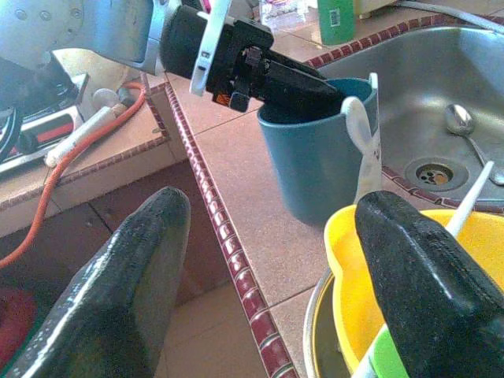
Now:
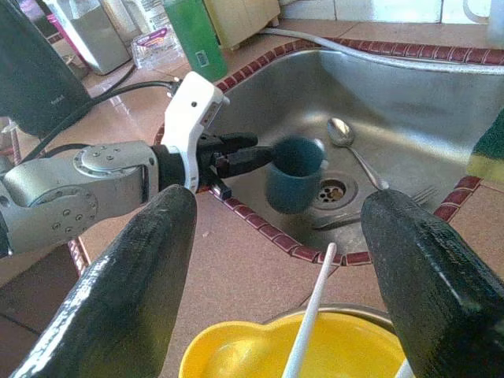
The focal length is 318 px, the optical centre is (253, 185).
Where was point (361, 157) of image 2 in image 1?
[479, 149]
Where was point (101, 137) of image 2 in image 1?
hidden
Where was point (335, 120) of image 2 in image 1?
[456, 106]
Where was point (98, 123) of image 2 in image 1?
hidden
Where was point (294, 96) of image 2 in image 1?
[415, 75]
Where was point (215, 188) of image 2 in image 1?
moved
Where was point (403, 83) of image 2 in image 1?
out of view
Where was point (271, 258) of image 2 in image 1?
hidden
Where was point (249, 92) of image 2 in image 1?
[371, 61]
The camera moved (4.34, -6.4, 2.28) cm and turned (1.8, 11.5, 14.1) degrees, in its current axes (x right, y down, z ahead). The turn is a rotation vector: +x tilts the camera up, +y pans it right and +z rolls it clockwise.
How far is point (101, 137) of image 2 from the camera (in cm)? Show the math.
Same point in image 1: hidden, so can't triangulate
Estimated depth ~ 55.3 cm
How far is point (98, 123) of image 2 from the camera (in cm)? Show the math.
Same point in image 1: hidden, so can't triangulate
Estimated depth ~ 60.8 cm
